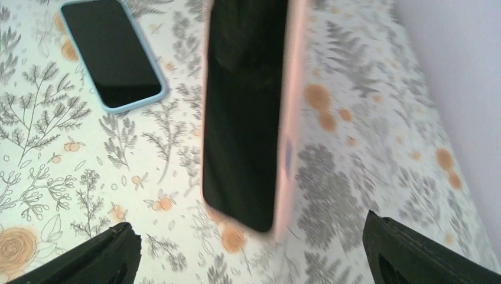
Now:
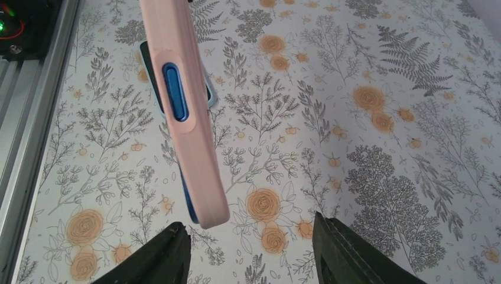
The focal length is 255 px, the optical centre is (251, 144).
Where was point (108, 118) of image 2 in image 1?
[24, 107]
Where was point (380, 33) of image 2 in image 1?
[328, 29]
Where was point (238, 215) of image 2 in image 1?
[198, 217]
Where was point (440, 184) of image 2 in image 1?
[366, 178]
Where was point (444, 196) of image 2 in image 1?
[368, 188]
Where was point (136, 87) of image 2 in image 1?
[61, 66]
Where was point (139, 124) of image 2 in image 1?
[72, 117]
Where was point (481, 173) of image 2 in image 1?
[394, 167]
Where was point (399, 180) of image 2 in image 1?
[338, 176]
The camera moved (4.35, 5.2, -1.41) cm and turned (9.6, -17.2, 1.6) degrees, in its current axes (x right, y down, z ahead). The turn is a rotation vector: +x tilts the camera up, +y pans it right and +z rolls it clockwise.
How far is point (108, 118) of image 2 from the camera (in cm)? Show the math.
Same point in image 1: (24, 107)
Lens distortion: small
With the camera's turn undone = (24, 107) rotated by (-9.6, 17.2, -1.6) degrees = (136, 157)
Shift in y = 157 - 118 = 39 px
Pixels from centre = 157 - 144 = 13 px
Depth = (focal length × move down - pixels from centre × move ahead) / shift = (255 × 5.2 - 13 × (-1.41)) / 39 = (1326 - (-18.33)) / 39 = 1344.33 / 39 = 34.5 cm
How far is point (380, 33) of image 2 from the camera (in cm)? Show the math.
Same point in image 1: (328, 29)
Lens distortion: small
With the camera's turn undone = (328, 29) rotated by (-9.6, 17.2, -1.6) degrees = (411, 62)
Shift in x = 411 - 380 = 31 px
Pixels from centre = 411 - 251 = 160 px
Depth = (focal length × move right - pixels from centre × move ahead) / shift = (255 × 4.35 - 160 × (-1.41)) / 31 = (1109.25 - (-225.6)) / 31 = 1334.85 / 31 = 43.1 cm
